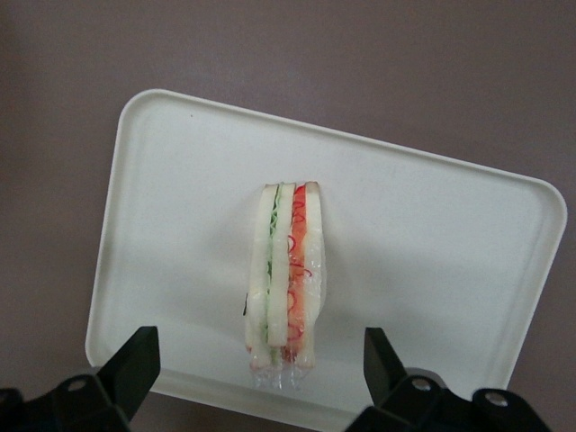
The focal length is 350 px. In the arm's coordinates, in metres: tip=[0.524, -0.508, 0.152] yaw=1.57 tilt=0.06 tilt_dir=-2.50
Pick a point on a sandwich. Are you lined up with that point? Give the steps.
Sandwich: pixel (285, 289)
Going straight down, the gripper lands at: (275, 287)
Gap right in the image ≈ 0.006 m
Gap up in the image ≈ -0.001 m
Image right, in the arm's axes = (cos(yaw), sin(yaw)) = (cos(1.57), sin(1.57)) = (0.001, 1.000)
Image up, in the arm's axes = (-sin(yaw), cos(yaw)) = (-1.000, 0.001)
Move = gap right × image right + gap up × image up = 0.006 × (0.001, 1.000) + (-0.001) × (-1.000, 0.001) = (0.001, 0.006) m
New position = tip + move = (0.524, -0.508) + (0.001, 0.006) = (0.525, -0.502) m
Length of the move = √(0.001² + 0.006²) = 0.006 m
Lined up (within 0.02 m)? 0.006 < 0.02, so yes
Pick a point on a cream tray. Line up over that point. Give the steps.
Cream tray: pixel (432, 234)
Going straight down, the gripper lands at: (275, 287)
Gap right in the image ≈ 0.129 m
Gap up in the image ≈ 0.023 m
Image right, in the arm's axes = (cos(yaw), sin(yaw)) = (cos(1.57), sin(1.57)) = (0.001, 1.000)
Image up, in the arm's axes = (-sin(yaw), cos(yaw)) = (-1.000, 0.001)
Move = gap right × image right + gap up × image up = 0.129 × (0.001, 1.000) + 0.023 × (-1.000, 0.001) = (-0.023, 0.129) m
New position = tip + move = (0.524, -0.508) + (-0.023, 0.129) = (0.501, -0.379) m
Length of the move = √((-0.023)² + 0.129²) = 0.131 m
Lined up already (within 0.02 m)? 0.131 ≥ 0.02, so no
